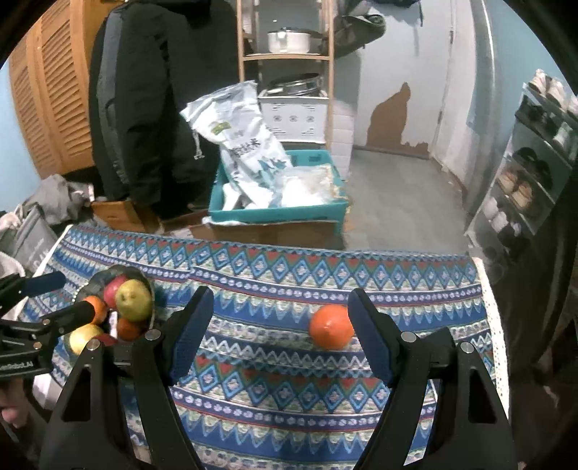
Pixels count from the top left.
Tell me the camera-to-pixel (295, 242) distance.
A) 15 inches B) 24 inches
B

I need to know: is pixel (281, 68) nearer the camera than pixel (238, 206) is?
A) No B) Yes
A

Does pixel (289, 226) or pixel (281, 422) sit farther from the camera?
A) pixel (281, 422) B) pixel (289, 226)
B

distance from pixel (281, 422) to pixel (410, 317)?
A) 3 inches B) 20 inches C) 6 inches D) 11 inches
D

